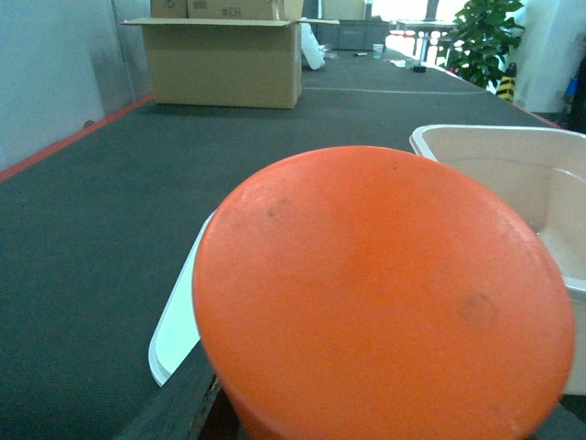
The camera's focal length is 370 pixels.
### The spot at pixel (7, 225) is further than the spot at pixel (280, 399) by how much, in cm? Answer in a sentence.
Depth difference is 50.0 centimetres.

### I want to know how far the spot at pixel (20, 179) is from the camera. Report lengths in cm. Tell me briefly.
Estimated at 69.9 centimetres.

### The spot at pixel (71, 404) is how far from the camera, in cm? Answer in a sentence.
I'd say 31.8 centimetres.

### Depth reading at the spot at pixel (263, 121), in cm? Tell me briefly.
Estimated at 105.7 centimetres.

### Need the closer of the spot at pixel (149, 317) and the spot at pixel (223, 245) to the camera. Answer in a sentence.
That would be the spot at pixel (223, 245).

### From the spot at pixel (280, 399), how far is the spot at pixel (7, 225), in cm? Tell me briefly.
Roughly 66.6 centimetres in a straight line.

